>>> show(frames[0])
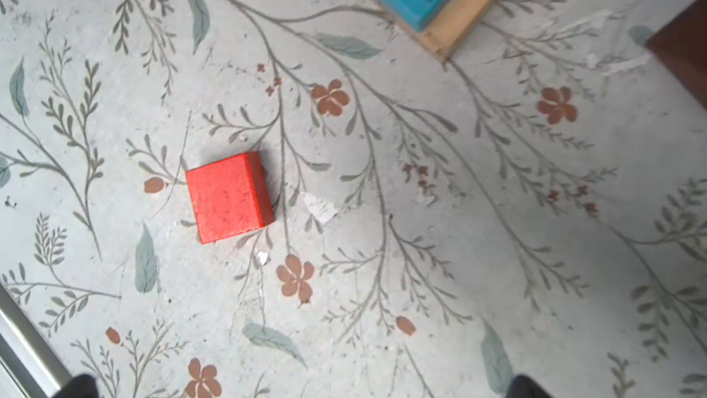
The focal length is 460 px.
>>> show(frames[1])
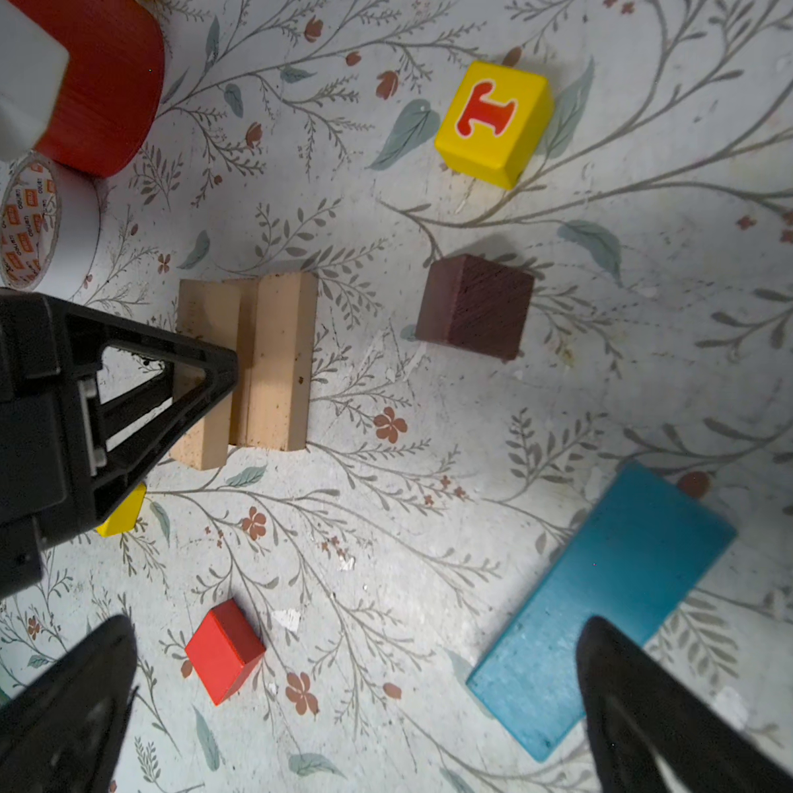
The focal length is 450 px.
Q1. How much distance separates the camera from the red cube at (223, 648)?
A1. 20.8cm or so.

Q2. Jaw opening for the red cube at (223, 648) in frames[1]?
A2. I'd say 3.4cm.

